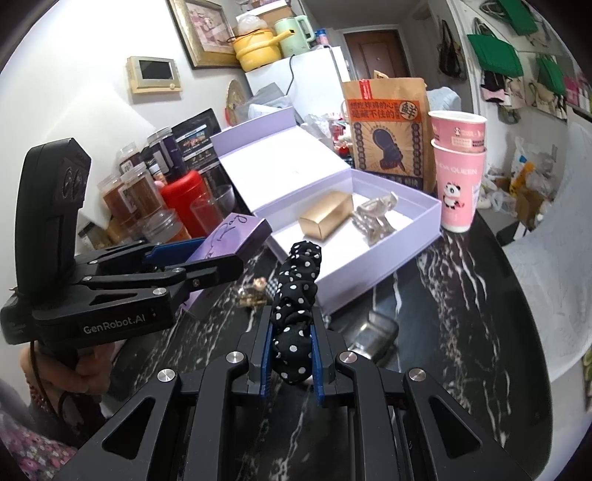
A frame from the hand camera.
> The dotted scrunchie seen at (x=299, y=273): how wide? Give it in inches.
0.8 inches
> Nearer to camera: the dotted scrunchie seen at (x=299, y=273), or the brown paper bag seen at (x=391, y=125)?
the dotted scrunchie
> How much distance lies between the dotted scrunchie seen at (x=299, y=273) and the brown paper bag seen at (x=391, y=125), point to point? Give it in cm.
34.6 centimetres
